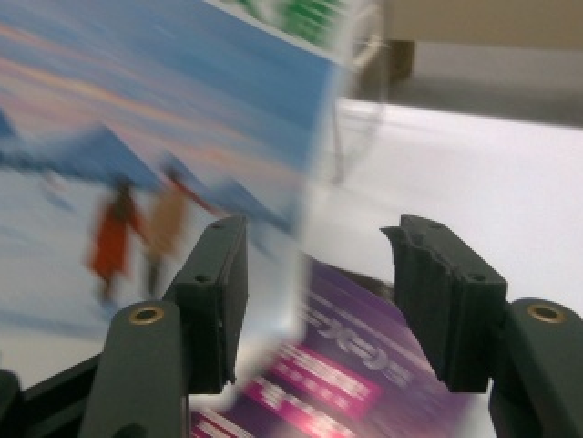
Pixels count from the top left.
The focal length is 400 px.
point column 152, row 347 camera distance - 6 centimetres.
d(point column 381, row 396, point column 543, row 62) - 232 centimetres.
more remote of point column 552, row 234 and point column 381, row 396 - Point column 552, row 234.
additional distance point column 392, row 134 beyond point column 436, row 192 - 8 centimetres.
